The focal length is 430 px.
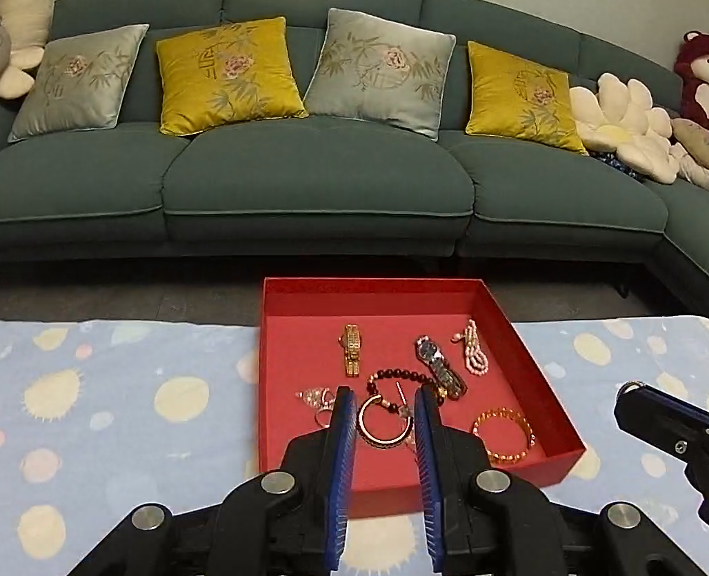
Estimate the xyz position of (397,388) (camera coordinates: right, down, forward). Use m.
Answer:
(0.039, 0.093, 0.385)

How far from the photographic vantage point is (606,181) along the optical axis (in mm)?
1053

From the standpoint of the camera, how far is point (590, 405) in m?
0.375

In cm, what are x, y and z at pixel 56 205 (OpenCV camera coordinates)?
(-67.8, -18.7, 78.3)

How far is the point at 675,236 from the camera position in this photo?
3.302 feet

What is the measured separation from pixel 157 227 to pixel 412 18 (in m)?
1.129

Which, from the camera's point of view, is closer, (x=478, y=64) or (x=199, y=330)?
(x=199, y=330)

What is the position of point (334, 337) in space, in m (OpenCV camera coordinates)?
(-0.021, 0.050, 0.433)

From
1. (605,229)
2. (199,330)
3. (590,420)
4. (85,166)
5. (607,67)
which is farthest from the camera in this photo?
(607,67)

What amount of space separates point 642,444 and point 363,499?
0.948 ft

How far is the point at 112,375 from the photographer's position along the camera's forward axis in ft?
1.160

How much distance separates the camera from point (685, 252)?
3.146 feet

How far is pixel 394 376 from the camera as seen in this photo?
1.298 feet

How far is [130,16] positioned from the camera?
3.665ft

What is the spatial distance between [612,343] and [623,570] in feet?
1.639

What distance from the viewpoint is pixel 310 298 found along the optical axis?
1.453 ft

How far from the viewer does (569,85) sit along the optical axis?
4.476 ft

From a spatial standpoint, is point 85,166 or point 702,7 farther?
point 702,7

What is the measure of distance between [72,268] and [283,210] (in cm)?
79.4

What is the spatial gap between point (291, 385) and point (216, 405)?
71 millimetres

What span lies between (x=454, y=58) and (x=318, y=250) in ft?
2.849

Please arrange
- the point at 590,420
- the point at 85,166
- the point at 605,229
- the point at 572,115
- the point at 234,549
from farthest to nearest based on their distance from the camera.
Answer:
the point at 572,115 → the point at 605,229 → the point at 85,166 → the point at 590,420 → the point at 234,549
